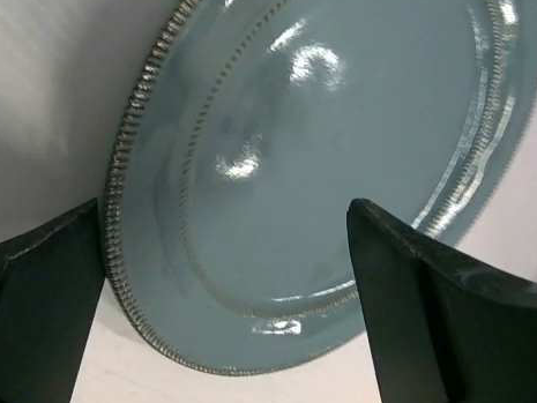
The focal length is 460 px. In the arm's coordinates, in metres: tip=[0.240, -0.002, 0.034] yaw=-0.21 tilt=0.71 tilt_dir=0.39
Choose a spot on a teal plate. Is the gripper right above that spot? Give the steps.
Teal plate: at (353, 53)
Spot straight below the gripper: (208, 189)
Offset right in the picture ≈ 0.061 m
Offset up in the picture ≈ 0.039 m
Picture right, in the arm's axes = (cos(yaw), sin(yaw)) = (cos(-0.21), sin(-0.21)) = (0.978, -0.208)
Picture up, in the arm's axes = (-sin(yaw), cos(yaw)) = (0.208, 0.978)
Move = offset right × picture right + offset up × picture up = 0.061 × (0.978, -0.208) + 0.039 × (0.208, 0.978) = (0.068, 0.025) m
Goal = tip + move = (0.240, -0.002) + (0.068, 0.025) = (0.308, 0.023) m
Distance to move = √(0.068² + 0.025²) = 0.072 m
Lined up (within 0.02 m)? 0.072 ≥ 0.02, so no
